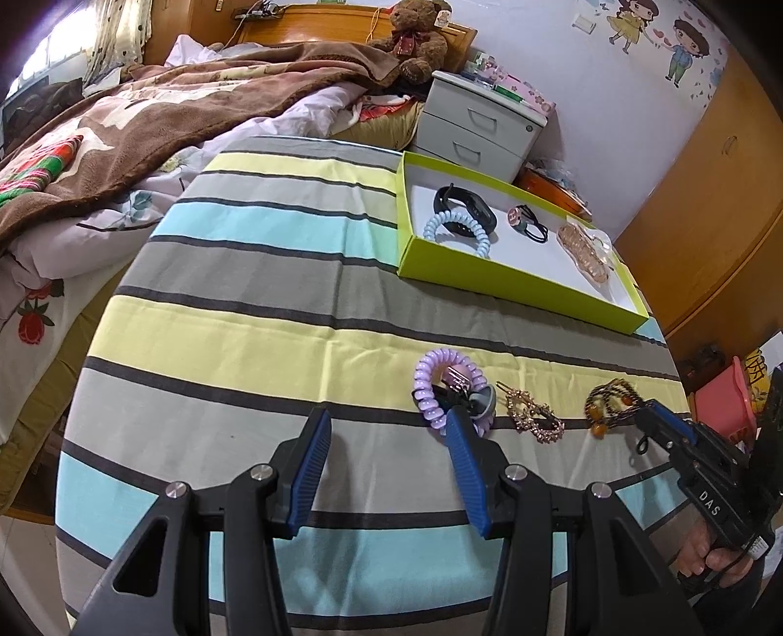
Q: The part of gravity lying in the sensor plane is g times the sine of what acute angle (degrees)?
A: 39 deg
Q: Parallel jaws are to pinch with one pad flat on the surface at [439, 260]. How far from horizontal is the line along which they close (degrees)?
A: 2 deg
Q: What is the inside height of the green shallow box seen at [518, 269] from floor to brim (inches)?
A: 1.2 in
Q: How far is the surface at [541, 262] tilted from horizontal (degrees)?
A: 1 deg
